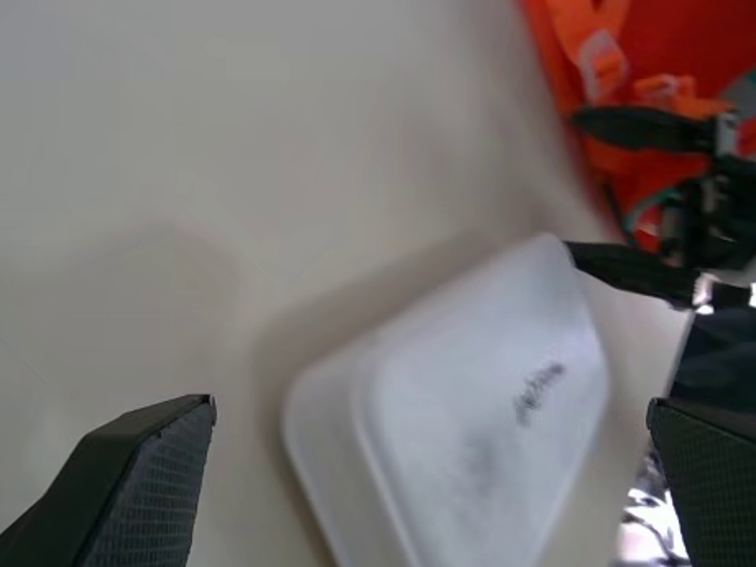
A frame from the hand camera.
Q: How wide must the gripper open to fit around the buckle seen at [602, 59]? A rough figure will do.
A: Looks like 3 centimeters.
Q: Estimate depth: the white box seen at [441, 434]. A rough figure will do.
A: 18 centimeters.
